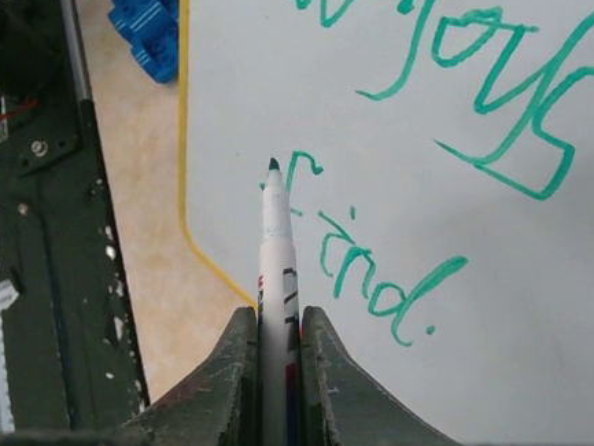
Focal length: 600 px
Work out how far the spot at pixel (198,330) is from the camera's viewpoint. 423 mm
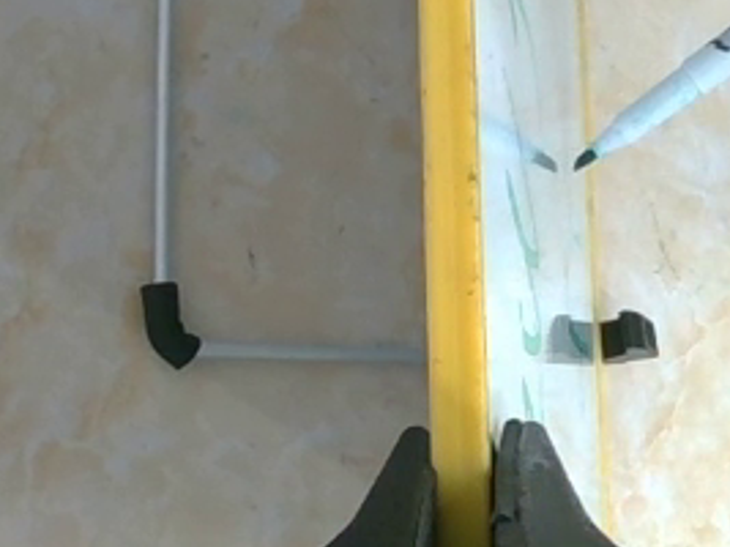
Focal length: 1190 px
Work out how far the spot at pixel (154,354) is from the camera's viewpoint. 353 mm
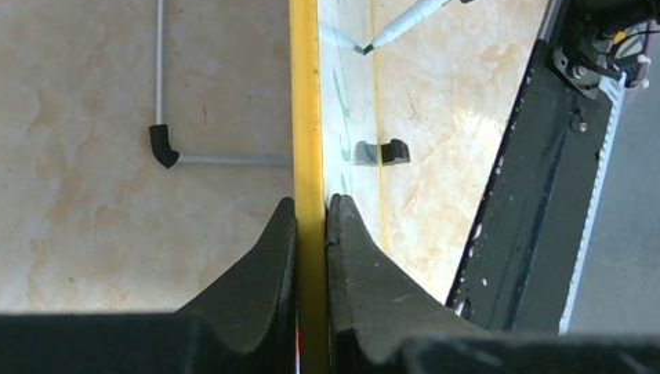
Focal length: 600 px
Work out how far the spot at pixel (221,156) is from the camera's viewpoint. 365 mm
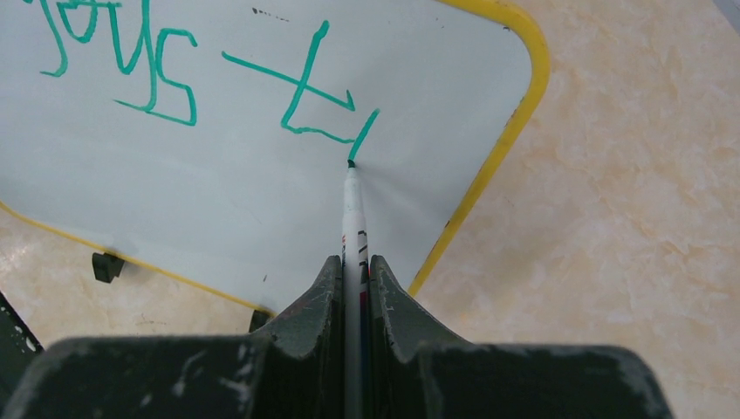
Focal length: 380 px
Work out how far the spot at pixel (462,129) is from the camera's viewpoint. 152 mm
